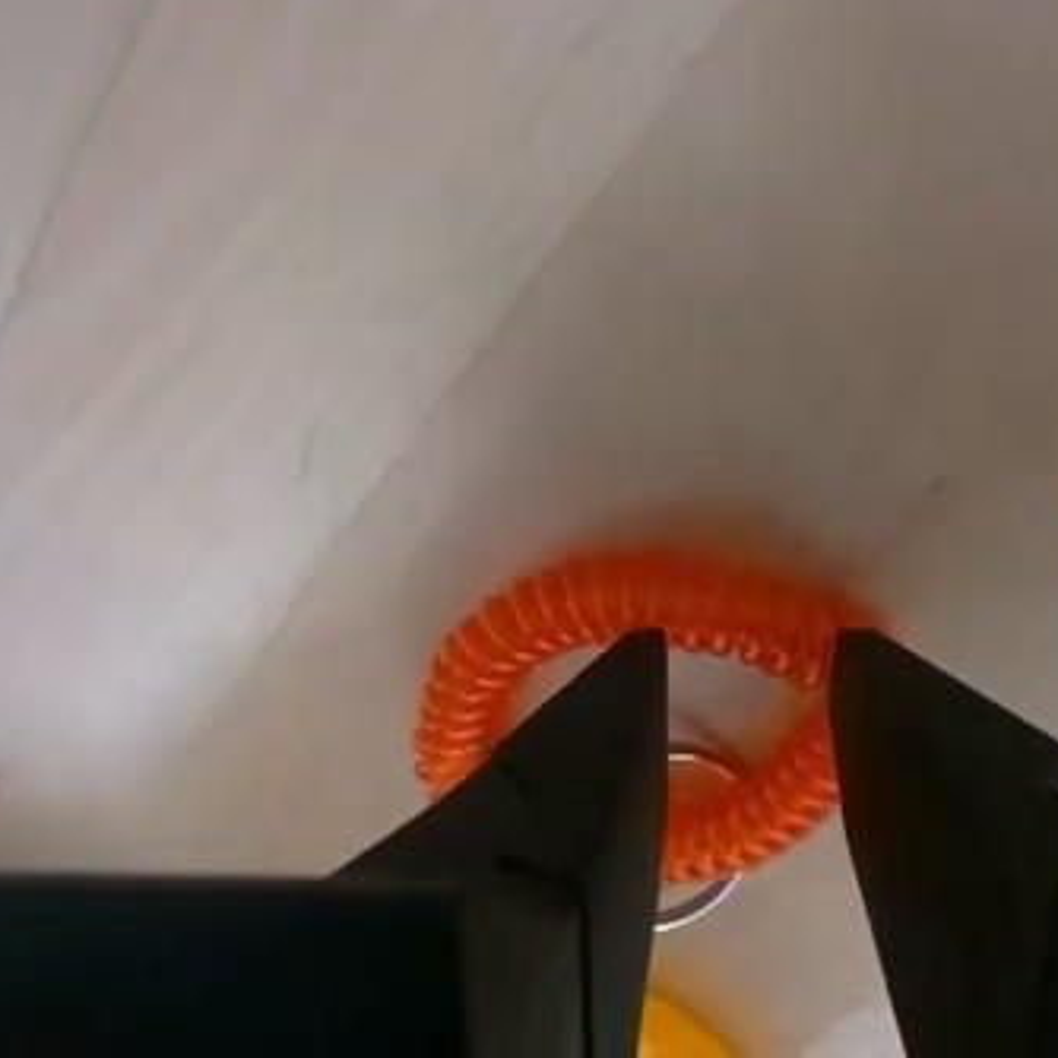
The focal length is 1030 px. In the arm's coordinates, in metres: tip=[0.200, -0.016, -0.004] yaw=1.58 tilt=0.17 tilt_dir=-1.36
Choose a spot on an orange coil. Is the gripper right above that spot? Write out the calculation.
Orange coil: at (752, 616)
Where the gripper would land: (751, 652)
Error right in the picture ≈ 0.000 m
Error up in the picture ≈ 0.004 m
Picture right, in the arm's axes = (cos(yaw), sin(yaw)) = (cos(1.58), sin(1.58)) = (-0.009, 1.000)
Picture up, in the arm's axes = (-sin(yaw), cos(yaw)) = (-1.000, -0.009)
Move = error right × picture right + error up × picture up = 0.000 × (-0.009, 1.000) + 0.004 × (-1.000, -0.009) = (-0.004, 0.000) m
Target = tip + move = (0.200, -0.016) + (-0.004, 0.000) = (0.196, -0.016) m
Distance to move = √((-0.004)² + 0.000²) = 0.004 m
Lined up (within 0.02 m)? 0.004 < 0.02, so yes
